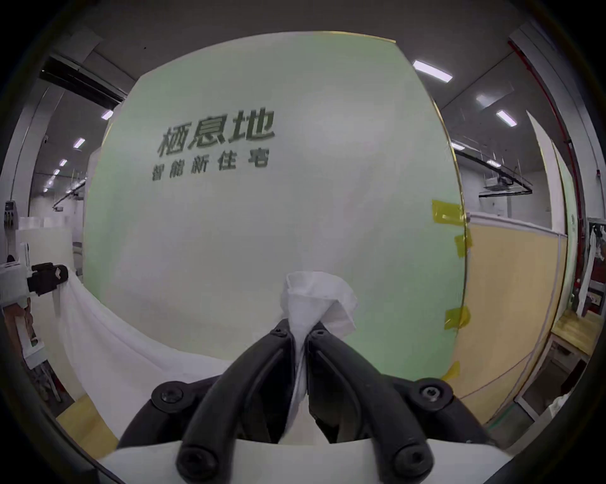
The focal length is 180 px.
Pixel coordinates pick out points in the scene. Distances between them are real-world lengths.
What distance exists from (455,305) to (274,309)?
0.385m

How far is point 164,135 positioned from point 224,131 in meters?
0.196

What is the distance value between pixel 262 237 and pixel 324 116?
282 mm

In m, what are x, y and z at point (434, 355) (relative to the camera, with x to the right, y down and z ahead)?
(0.295, 0.253, 0.278)

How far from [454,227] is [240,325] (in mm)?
477

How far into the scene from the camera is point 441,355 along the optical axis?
277 mm

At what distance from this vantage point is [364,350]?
284 millimetres

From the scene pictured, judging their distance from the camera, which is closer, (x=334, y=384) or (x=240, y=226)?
(x=334, y=384)

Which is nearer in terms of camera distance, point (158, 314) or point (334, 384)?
point (334, 384)

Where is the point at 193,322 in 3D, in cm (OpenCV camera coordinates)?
(-21.7, 15.9, 29.1)

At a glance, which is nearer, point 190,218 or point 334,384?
point 334,384

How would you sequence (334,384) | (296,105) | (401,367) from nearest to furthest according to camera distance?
(334,384), (401,367), (296,105)

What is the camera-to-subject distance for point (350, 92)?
320 millimetres

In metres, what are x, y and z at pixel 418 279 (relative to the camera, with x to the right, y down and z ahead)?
(0.220, 0.071, 0.292)

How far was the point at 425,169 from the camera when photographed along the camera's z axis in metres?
0.306

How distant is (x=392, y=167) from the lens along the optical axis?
12.09 inches

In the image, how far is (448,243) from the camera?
0.295 metres

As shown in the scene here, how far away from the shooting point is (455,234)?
296 mm

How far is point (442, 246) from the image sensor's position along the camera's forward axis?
0.967 ft

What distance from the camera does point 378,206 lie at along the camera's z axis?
302 millimetres

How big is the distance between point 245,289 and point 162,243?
0.210 meters

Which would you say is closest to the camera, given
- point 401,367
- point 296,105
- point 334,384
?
point 334,384

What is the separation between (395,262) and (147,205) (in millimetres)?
539
